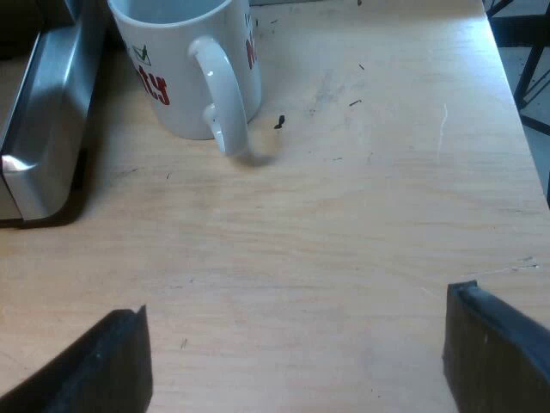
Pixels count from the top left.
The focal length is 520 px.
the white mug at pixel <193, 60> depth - 31 cm.
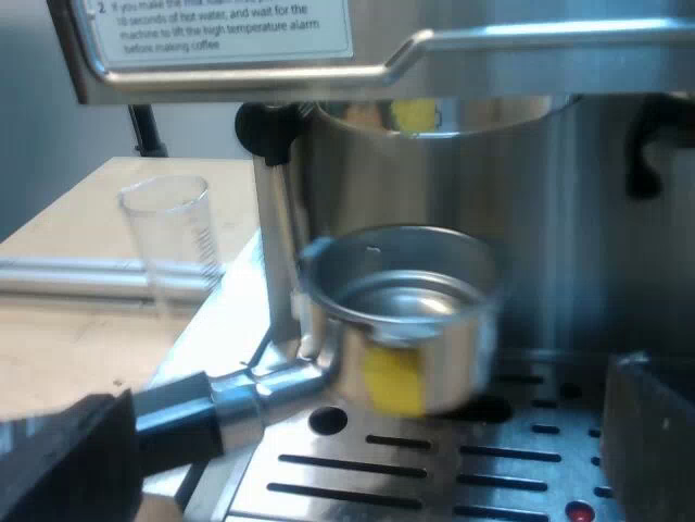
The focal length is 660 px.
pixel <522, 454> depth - 29 cm.
